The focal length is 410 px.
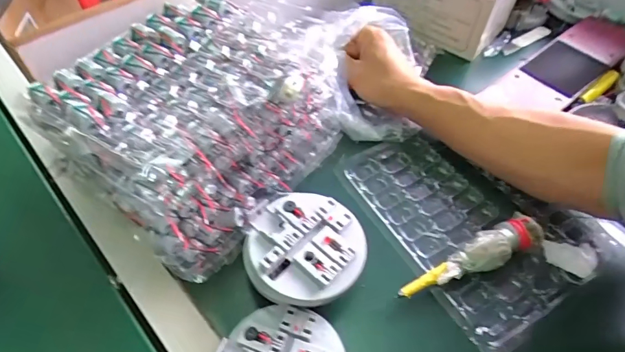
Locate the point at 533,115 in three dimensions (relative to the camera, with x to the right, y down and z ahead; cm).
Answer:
(22.7, -6.1, 42.8)

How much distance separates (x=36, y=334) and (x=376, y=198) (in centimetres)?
46.0

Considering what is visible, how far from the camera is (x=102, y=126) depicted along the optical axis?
0.322 meters

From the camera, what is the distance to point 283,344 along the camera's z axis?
0.334 meters

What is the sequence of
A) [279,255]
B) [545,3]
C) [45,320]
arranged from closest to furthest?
[279,255]
[45,320]
[545,3]

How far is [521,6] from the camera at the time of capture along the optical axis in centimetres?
63.8

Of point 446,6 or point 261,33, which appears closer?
point 261,33

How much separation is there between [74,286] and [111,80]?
32.3cm

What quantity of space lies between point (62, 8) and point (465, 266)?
55.98 inches

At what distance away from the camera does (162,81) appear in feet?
1.249

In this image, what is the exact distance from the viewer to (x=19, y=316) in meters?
0.497

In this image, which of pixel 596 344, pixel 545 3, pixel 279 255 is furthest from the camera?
pixel 545 3

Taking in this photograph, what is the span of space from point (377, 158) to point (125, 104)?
0.916 ft

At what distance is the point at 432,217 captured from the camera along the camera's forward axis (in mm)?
437

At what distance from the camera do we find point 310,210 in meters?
0.372

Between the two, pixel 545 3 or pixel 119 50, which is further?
pixel 545 3

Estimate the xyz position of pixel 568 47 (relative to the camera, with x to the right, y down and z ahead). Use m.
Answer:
(0.360, -0.178, 0.591)

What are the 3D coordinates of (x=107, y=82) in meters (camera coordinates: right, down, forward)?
(-0.182, -0.083, 0.363)

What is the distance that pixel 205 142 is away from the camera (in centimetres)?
35.6

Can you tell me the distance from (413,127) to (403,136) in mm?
17

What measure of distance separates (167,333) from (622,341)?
1.413 ft

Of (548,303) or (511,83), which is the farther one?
(511,83)

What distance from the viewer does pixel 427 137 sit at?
50.6 centimetres
